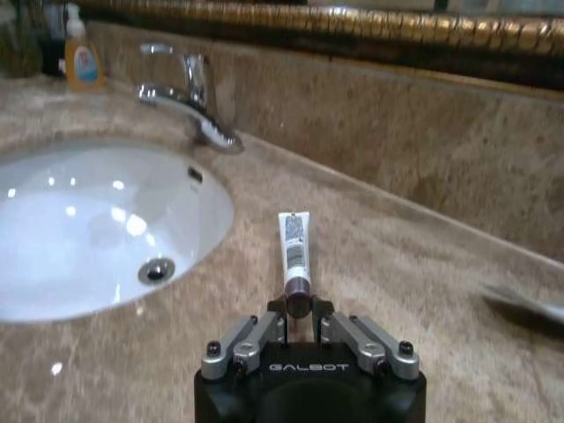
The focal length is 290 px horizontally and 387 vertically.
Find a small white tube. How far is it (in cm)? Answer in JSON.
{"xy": [294, 224], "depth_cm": 26.3}
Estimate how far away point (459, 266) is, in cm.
30.1
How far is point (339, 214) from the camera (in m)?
0.370
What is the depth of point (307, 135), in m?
0.486
